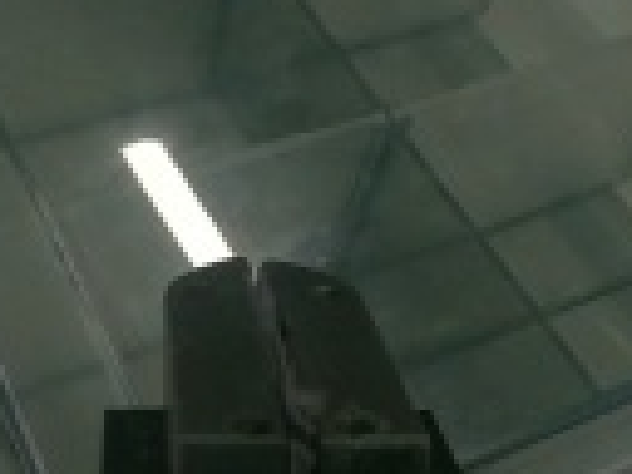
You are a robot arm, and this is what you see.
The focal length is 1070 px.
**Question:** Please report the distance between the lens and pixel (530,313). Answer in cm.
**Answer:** 13.4 centimeters

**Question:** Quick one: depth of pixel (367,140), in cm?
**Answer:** 15.1 centimeters

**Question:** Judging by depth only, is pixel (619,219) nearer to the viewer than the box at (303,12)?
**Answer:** No

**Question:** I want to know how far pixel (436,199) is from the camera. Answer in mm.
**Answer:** 147 millimeters

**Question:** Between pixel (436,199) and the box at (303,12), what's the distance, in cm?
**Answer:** 3.9 centimeters

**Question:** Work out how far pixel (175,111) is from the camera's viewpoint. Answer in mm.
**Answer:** 200 millimeters

